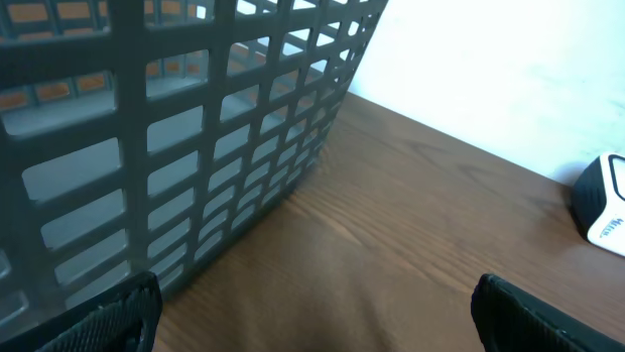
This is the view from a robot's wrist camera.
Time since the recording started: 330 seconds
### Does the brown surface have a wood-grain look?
Yes, the brown surface has a wood-grain look.

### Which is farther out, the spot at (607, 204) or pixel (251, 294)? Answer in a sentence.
Measured from the camera, the farther of the spot at (607, 204) and pixel (251, 294) is the spot at (607, 204).

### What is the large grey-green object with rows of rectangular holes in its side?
a plastic basket

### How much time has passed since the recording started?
330 seconds have passed since the recording started.

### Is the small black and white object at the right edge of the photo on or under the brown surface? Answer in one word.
On

